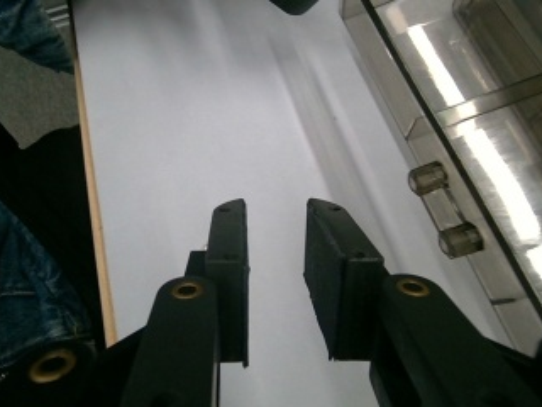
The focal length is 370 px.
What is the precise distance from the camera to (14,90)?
101.5cm

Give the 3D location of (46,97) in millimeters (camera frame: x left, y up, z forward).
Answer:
(639, 302, 999)

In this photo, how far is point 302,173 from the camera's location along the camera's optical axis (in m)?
0.194

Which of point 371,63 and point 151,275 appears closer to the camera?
point 151,275

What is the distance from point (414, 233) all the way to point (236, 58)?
0.141m

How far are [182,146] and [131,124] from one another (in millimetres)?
35

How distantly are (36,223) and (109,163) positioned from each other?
127 mm

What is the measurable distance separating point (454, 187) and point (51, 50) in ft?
0.839

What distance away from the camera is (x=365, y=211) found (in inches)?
7.33

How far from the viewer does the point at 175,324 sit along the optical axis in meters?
0.059

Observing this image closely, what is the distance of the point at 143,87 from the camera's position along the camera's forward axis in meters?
0.217

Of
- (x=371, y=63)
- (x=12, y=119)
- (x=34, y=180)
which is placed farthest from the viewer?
(x=12, y=119)

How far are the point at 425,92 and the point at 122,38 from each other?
0.614 ft

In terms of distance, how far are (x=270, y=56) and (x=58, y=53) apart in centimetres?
14.7

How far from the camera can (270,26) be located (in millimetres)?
227

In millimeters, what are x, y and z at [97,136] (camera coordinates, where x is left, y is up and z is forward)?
(101, 39, 208)

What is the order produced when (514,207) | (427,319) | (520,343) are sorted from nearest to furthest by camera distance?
1. (427,319)
2. (520,343)
3. (514,207)

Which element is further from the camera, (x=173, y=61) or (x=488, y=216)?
(x=173, y=61)

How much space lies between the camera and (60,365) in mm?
56

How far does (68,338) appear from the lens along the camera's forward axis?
0.233 m

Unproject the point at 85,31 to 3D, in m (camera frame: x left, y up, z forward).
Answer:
(0.123, 0.114, 0.234)

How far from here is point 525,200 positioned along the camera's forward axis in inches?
7.23

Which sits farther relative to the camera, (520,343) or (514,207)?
(514,207)
